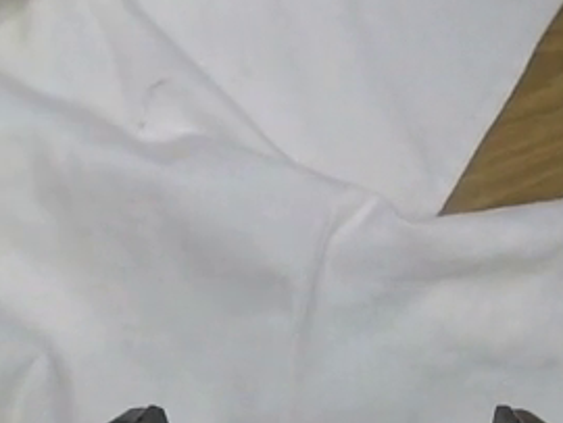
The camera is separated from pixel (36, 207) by 267 mm.
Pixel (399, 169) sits 300 mm from the camera.
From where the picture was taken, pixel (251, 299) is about 259 mm away.
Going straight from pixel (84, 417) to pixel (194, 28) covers 138 mm.
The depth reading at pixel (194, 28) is 298 mm.
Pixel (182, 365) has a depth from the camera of 258 mm.
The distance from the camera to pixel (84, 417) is 249 mm.
